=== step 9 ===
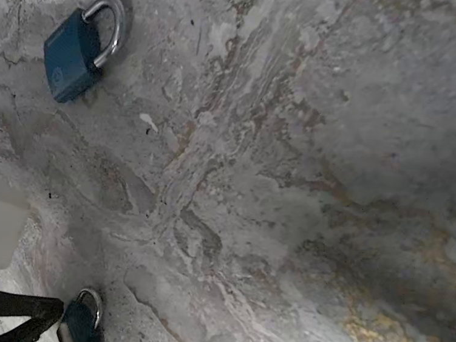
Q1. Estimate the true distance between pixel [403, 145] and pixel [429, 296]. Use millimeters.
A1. 42 mm

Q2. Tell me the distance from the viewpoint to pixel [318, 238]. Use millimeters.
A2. 155 mm

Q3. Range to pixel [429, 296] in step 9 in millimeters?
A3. 137 mm

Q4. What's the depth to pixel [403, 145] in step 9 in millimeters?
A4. 144 mm

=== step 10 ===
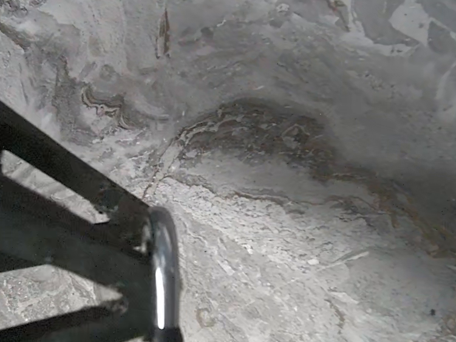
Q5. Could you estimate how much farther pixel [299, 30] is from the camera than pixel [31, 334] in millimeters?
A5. 264 mm

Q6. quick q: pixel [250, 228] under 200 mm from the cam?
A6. Nope

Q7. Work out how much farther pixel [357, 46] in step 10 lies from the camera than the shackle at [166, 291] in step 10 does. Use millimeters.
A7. 248 mm

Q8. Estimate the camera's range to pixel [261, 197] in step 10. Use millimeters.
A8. 308 mm

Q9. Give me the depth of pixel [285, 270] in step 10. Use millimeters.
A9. 285 mm

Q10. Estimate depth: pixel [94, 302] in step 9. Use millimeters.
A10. 214 mm

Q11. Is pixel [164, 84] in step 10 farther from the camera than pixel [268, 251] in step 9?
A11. Yep

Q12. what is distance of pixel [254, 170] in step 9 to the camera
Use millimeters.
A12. 169 mm

